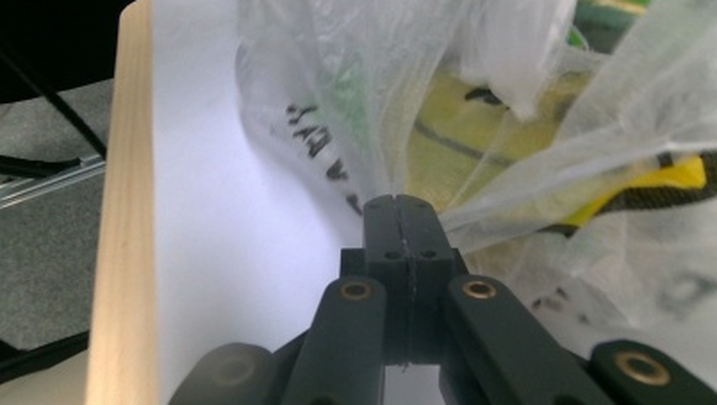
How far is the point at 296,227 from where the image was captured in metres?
0.146

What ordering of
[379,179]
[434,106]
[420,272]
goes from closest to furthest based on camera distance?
[420,272] < [379,179] < [434,106]

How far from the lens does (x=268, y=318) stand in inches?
5.05

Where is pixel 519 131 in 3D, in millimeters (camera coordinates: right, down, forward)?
(66, -29, 157)

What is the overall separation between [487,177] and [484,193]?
0.033 ft

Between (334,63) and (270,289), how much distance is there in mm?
103

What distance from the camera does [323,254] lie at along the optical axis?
13.2 centimetres

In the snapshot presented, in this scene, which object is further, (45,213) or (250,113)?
(45,213)

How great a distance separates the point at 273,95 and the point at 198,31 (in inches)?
3.70

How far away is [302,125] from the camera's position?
17.2 cm

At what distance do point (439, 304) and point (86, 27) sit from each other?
111.6 centimetres

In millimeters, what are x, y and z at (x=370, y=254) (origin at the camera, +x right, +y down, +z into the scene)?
(2, 11, 82)

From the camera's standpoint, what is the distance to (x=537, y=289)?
113 mm

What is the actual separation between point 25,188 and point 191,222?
4.163 ft

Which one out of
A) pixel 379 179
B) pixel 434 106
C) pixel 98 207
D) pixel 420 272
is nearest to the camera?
pixel 420 272

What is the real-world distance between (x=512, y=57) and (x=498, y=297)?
13.6 centimetres

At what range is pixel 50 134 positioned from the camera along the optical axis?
1175 mm

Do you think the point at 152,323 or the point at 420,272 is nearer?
the point at 420,272

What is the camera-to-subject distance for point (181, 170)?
0.566 feet

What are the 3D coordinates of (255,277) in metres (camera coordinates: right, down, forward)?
(-0.036, 0.027, 0.138)

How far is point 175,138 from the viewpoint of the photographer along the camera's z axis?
0.185 m

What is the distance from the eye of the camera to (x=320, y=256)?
0.133m

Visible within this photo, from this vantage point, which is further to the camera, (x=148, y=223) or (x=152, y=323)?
(x=148, y=223)
